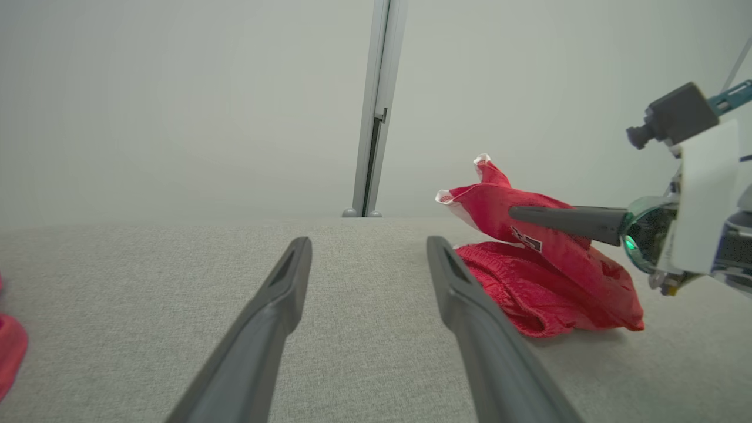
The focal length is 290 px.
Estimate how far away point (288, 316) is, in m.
0.078
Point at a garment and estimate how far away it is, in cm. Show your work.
Position in the image: (529, 288)
Endpoints: (475, 183), (596, 330)
Size in pixels = √((596 - 475)² + (330 - 183)²) = 190 px
Physical size ≈ 17.7 cm
Depth = focal length · physical size / size in pixels = 290 · 17.7 / 190 = 27.0 cm
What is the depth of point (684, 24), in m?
0.716
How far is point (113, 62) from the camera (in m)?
0.496
